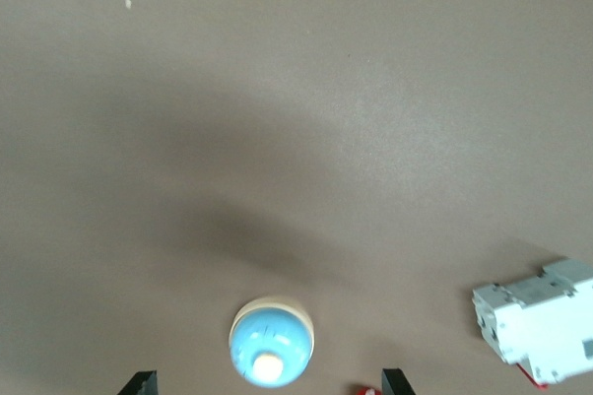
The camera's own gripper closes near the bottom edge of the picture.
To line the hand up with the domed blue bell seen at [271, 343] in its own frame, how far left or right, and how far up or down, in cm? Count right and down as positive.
(-0.4, 2.1)
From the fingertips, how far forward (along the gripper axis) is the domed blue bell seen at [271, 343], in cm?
9.0
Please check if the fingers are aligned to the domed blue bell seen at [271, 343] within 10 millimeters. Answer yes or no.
no
